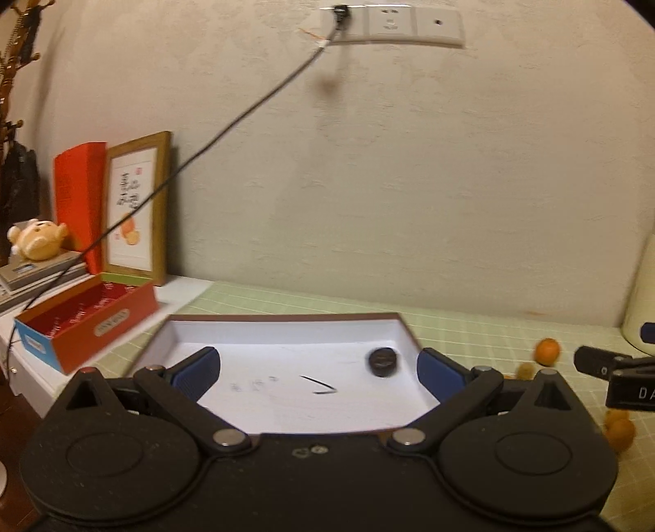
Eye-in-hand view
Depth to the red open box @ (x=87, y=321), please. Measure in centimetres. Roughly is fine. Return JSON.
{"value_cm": 34}
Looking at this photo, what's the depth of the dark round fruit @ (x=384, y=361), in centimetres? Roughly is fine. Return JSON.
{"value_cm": 35}
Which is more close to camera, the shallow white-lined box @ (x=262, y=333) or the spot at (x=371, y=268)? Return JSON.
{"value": "shallow white-lined box @ (x=262, y=333)"}
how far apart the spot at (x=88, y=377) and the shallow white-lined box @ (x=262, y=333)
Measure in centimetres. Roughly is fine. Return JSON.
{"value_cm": 34}
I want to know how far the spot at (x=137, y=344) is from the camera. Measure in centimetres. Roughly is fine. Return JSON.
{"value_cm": 39}
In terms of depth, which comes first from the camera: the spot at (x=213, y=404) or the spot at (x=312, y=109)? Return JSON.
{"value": "spot at (x=213, y=404)"}
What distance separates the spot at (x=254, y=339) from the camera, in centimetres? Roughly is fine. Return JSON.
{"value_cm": 41}
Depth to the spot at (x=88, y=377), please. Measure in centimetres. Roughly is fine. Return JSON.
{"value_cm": 7}
